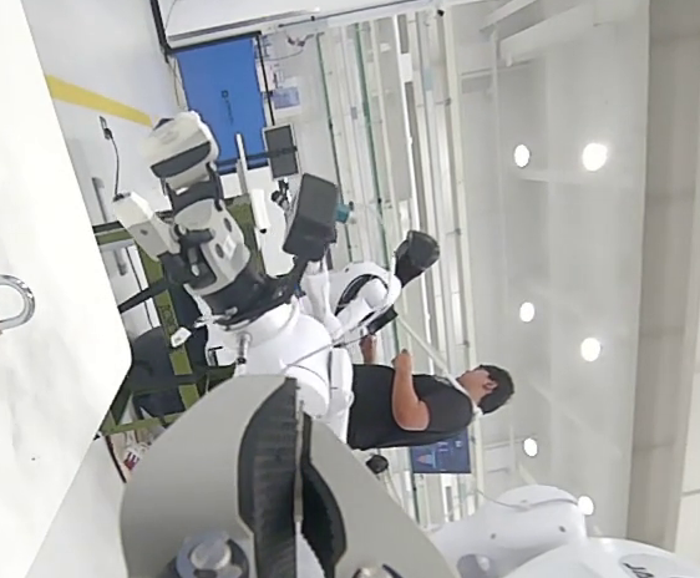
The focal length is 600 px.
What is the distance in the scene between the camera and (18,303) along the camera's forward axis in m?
0.517

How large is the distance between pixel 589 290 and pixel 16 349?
4.828 meters

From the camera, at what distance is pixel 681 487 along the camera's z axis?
3813 mm

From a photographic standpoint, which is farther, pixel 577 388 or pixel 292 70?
pixel 292 70

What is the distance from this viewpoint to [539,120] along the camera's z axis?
207.66 inches

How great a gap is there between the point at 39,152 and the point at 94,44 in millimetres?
3512

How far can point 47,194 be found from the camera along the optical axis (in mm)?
662

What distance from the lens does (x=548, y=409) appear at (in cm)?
548.3

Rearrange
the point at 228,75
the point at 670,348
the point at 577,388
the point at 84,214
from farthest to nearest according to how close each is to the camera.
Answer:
the point at 228,75 → the point at 577,388 → the point at 670,348 → the point at 84,214

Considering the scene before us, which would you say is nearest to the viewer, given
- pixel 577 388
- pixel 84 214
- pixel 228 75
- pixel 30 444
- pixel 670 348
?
pixel 30 444

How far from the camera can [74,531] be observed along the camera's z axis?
1.853 meters

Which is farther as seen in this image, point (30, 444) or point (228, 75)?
point (228, 75)

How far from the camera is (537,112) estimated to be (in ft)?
17.433

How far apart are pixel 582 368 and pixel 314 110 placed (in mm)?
3399

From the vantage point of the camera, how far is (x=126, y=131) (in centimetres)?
403.8

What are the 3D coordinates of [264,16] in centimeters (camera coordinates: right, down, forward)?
(-62.7, -194.0, 477.1)

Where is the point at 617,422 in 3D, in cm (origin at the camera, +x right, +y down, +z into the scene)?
(207.1, 101.6, 459.3)

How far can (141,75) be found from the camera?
4888mm

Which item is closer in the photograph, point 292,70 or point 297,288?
point 297,288

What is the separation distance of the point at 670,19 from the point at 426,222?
8.565 feet

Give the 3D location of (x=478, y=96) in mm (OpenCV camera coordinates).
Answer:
(1112, -1637, 5719)

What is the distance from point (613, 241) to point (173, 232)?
4533 mm
